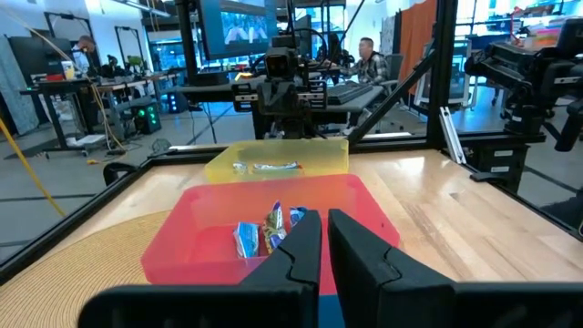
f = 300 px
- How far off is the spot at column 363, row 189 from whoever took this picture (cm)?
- 40.2 centimeters
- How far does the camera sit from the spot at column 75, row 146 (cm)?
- 357.6 centimeters
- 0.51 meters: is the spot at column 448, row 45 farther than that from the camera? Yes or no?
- yes
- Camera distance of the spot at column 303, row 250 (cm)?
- 7.3 centimeters
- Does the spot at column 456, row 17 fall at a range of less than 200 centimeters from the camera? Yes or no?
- yes
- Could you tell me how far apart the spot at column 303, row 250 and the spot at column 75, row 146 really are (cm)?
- 441.9 centimeters
